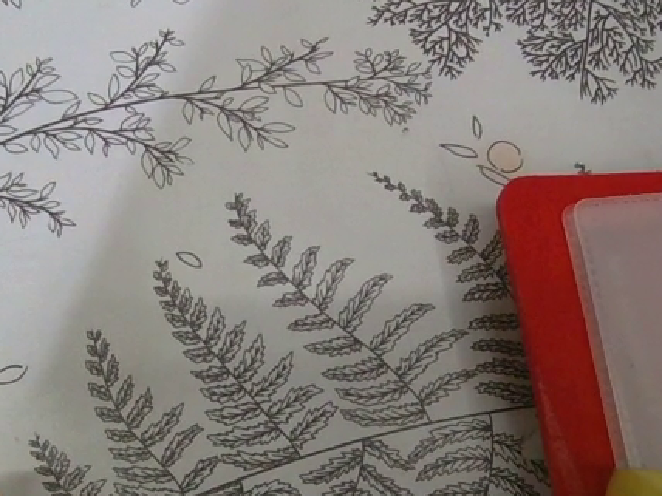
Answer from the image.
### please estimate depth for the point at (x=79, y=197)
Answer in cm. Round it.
12

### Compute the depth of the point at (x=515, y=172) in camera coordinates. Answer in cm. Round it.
13

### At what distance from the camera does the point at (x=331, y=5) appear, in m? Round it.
0.14

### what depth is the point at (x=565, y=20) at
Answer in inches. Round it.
6

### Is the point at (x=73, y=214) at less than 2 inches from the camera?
Nope

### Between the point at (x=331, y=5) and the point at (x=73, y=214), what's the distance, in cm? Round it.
7

